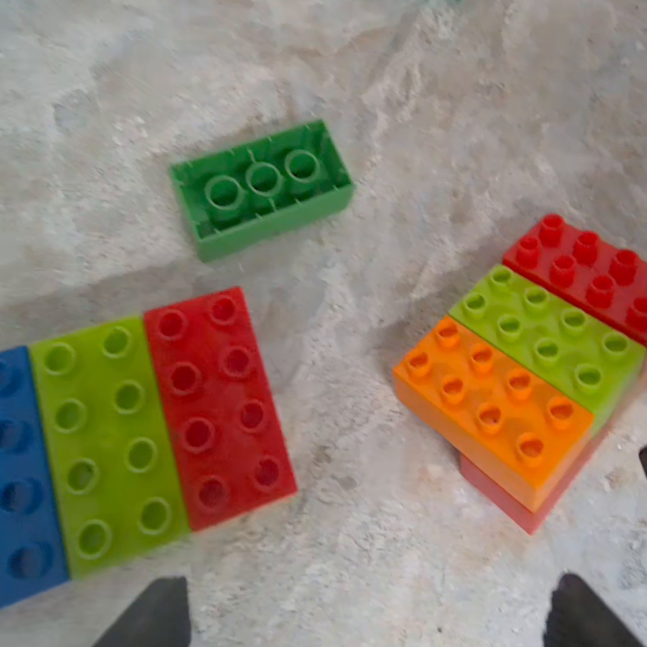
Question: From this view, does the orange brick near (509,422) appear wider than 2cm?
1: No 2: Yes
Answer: 2: Yes

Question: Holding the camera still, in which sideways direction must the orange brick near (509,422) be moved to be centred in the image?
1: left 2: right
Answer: 1: left

